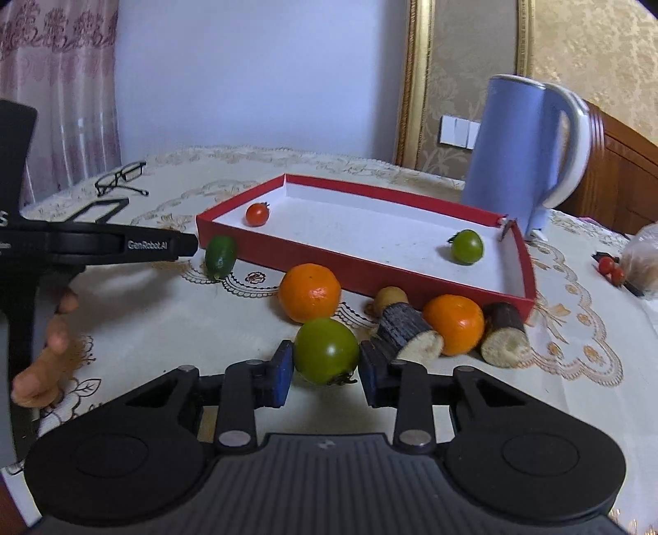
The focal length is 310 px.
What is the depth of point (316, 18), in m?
0.764
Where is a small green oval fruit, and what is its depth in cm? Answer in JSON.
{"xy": [220, 250], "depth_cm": 25.1}
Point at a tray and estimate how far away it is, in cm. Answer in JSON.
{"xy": [378, 238], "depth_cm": 33.3}
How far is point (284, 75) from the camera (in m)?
0.890
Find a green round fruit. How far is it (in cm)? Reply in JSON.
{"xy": [325, 355], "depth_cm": 12.5}
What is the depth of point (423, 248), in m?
0.319
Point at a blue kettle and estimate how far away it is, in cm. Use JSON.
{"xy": [515, 177], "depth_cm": 34.3}
